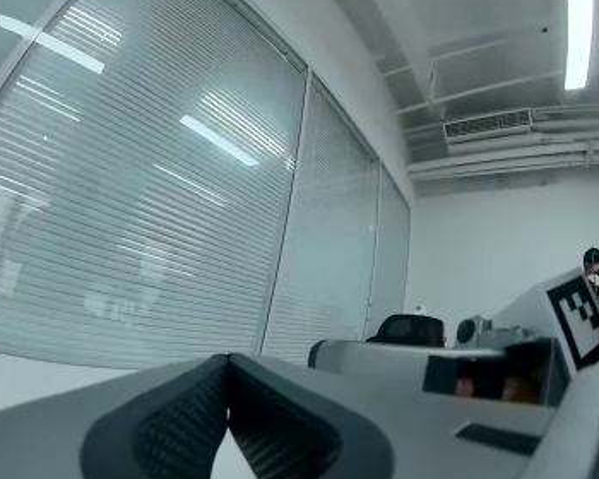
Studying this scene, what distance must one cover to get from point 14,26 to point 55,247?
62.4 cm

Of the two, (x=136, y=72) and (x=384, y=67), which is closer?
(x=136, y=72)

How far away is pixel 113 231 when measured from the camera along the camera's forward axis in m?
0.559

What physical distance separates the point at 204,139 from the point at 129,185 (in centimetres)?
32.8

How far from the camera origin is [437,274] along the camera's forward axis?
2921mm

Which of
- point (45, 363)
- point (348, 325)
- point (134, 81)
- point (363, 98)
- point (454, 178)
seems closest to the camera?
point (45, 363)

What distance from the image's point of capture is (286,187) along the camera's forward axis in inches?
46.33

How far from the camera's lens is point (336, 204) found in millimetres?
1564

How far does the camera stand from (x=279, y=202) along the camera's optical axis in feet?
3.730

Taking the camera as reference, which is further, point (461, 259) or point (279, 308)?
point (461, 259)

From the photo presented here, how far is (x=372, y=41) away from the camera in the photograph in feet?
7.297

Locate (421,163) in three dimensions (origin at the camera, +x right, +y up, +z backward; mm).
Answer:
(1458, 861, -2997)

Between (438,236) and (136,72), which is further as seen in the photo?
(438,236)

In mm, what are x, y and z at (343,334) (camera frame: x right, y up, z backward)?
(286, -588, -1624)

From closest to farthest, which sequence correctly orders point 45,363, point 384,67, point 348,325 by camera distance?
point 45,363 < point 348,325 < point 384,67

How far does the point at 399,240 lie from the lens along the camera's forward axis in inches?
106.87

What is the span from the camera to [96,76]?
0.492 m

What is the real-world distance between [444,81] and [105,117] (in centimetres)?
322.1

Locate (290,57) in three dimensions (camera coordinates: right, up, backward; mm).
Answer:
(-2, 1006, -1271)

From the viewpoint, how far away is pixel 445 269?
9.568ft

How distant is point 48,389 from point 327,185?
1471mm

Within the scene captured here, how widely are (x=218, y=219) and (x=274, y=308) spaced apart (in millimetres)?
467

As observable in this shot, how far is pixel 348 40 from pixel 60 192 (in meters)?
2.407
